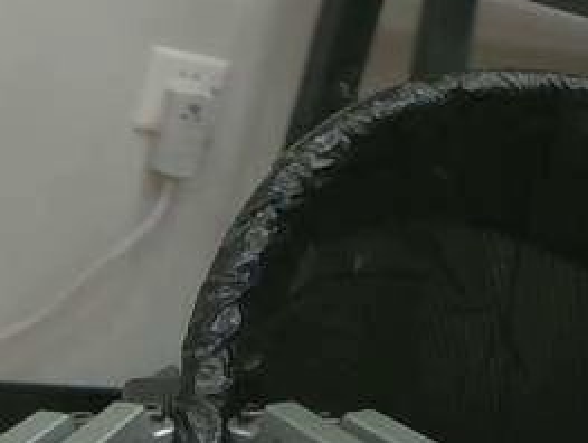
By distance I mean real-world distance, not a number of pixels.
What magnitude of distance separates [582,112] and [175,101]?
64.5 centimetres

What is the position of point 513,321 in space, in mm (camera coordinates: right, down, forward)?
(63, 29, 274)

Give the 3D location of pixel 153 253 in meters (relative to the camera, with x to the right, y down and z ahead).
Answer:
(-0.151, 0.035, 0.928)

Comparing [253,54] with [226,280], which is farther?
[253,54]

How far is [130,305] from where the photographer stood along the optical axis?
935 mm

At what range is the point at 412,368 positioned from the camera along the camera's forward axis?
0.265 meters

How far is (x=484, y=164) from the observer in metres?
0.255

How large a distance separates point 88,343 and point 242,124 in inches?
11.28

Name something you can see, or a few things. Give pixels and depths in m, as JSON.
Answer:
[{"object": "bin", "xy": [546, 316], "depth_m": 0.275}]

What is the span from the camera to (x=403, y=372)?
0.867ft

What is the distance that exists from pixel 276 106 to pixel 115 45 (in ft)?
0.624

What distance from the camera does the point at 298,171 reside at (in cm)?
21.0

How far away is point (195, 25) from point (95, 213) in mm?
216

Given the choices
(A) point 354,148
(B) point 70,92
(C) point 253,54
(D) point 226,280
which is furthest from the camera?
(C) point 253,54

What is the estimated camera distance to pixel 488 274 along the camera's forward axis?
0.271 meters

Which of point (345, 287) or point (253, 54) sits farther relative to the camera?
point (253, 54)

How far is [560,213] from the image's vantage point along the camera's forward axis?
268 millimetres

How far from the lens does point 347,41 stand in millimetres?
786
